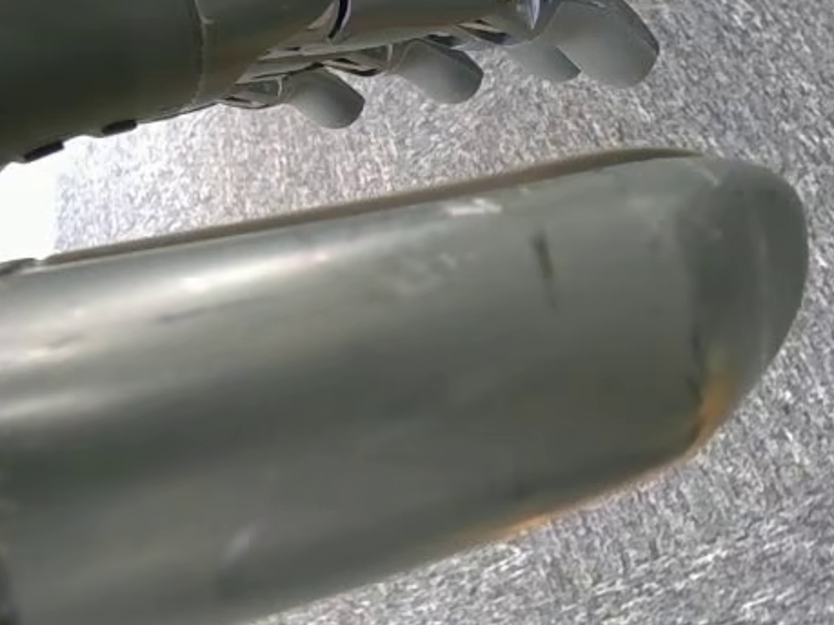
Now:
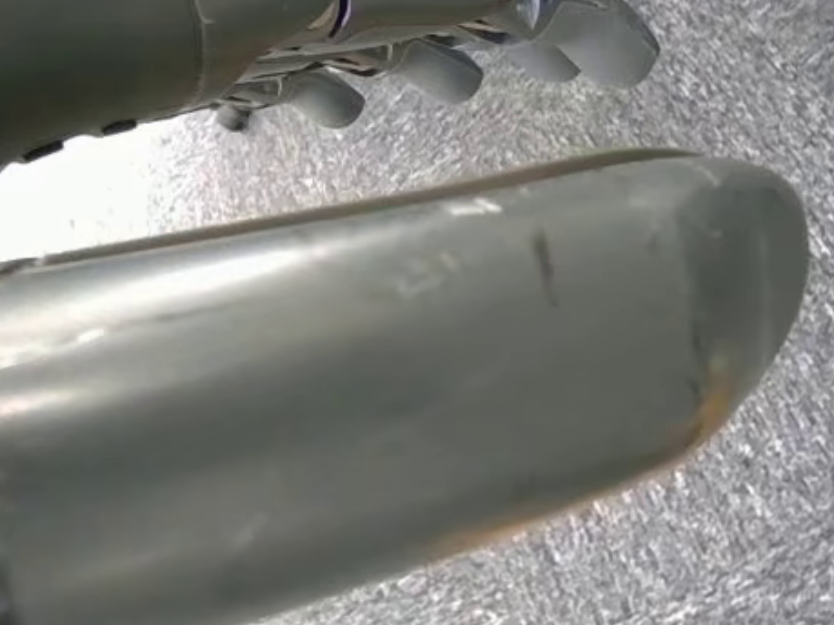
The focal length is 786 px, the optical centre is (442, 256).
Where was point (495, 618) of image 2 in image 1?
[518, 553]
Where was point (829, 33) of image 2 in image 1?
out of view
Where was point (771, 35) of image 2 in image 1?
out of view
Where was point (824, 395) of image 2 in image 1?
out of view
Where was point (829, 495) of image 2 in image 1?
out of view
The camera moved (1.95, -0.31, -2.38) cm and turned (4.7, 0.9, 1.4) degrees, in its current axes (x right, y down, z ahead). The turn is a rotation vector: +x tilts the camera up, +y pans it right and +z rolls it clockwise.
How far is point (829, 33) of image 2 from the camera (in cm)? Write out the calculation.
In image 1: out of view, so can't triangulate
Depth by eye ~ 67.8 cm
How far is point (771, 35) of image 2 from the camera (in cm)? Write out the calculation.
In image 1: out of view, so can't triangulate
Depth by eye ~ 71.4 cm
